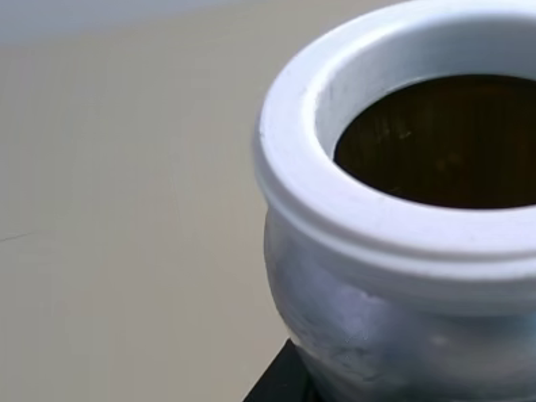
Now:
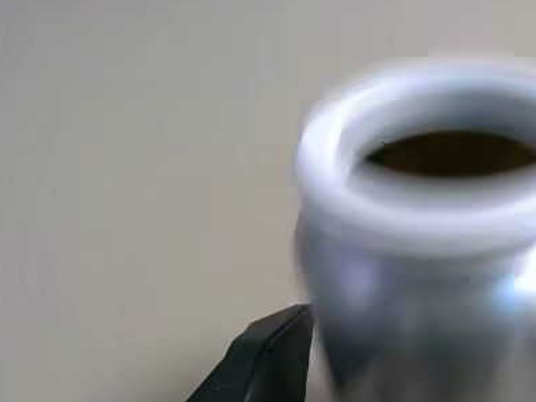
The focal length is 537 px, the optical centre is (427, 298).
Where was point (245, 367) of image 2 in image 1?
on the gripper
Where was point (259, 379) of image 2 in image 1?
on the gripper
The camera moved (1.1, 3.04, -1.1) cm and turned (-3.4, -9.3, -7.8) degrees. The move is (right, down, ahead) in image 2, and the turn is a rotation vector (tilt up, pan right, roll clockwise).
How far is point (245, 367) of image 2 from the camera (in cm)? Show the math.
Same point in image 1: it moves with the camera, so can't triangulate
Depth by eye: about 9.3 cm
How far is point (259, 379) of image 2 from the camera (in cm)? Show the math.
Same point in image 1: it moves with the camera, so can't triangulate
Depth by eye: about 9.2 cm
